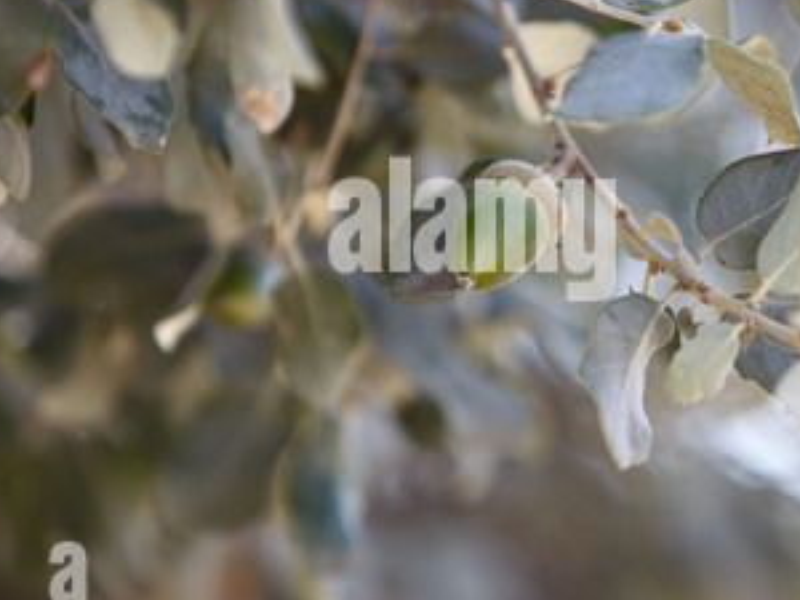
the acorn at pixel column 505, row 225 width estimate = 1.3 centimetres
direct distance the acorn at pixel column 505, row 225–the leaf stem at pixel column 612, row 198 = 1.6 centimetres
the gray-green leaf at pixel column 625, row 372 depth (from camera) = 25.6 centimetres
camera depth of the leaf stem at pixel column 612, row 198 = 25.9 centimetres
